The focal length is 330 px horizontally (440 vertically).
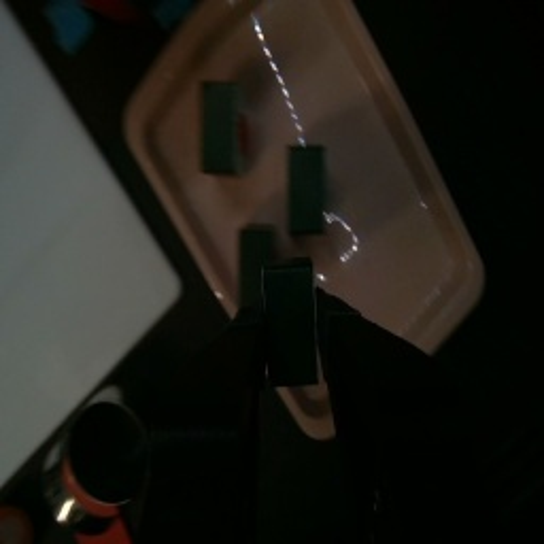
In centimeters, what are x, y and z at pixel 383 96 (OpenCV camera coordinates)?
(6.8, -8.2, 20.6)

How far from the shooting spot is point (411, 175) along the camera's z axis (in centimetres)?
21.6

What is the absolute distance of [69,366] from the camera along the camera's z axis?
23.7cm

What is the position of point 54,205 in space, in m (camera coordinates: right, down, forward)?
(-0.150, -0.034, 0.224)

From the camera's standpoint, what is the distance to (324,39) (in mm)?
208

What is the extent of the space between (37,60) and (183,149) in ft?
0.34

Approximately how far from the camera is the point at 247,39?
209mm

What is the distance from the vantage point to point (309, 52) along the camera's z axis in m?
0.21

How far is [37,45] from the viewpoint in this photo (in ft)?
0.70

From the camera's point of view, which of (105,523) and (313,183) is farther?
(105,523)

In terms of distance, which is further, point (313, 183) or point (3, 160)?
point (3, 160)

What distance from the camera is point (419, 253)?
222 millimetres

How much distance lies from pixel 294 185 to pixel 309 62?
0.234 ft

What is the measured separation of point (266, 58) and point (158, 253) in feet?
0.39

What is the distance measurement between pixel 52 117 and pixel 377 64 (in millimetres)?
211

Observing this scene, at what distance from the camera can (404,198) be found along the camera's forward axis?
0.22 meters

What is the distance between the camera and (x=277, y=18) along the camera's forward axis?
207mm

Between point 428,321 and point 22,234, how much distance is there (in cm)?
28.1

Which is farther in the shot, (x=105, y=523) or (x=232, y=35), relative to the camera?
(x=105, y=523)

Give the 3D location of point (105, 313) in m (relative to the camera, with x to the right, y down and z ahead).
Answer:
(-0.119, 0.021, 0.232)

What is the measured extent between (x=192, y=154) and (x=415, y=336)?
175mm
